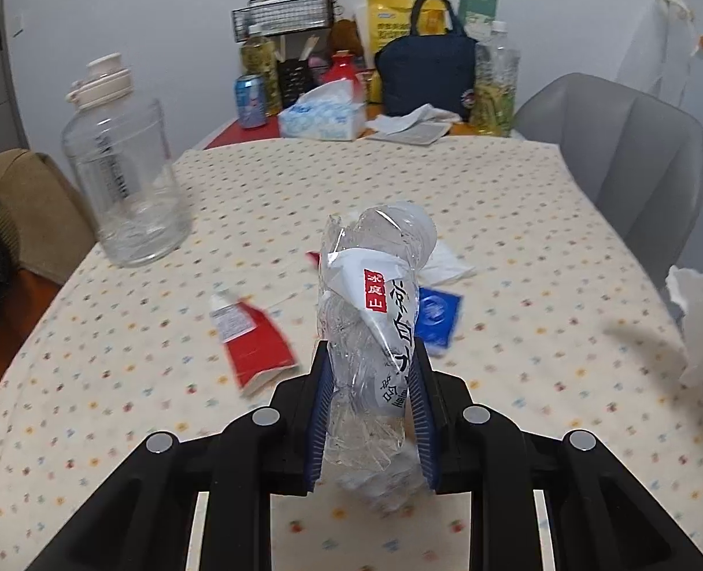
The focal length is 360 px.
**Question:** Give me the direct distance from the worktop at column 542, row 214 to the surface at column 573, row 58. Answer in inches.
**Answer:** 34.2 inches

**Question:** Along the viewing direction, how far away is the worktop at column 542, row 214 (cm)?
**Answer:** 38.9 centimeters

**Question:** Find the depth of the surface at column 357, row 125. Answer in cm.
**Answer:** 57.2 centimeters

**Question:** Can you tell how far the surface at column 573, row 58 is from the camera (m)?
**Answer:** 0.787 meters

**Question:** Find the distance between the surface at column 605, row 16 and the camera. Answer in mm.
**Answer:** 657 millimeters

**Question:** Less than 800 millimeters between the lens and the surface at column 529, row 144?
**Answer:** yes

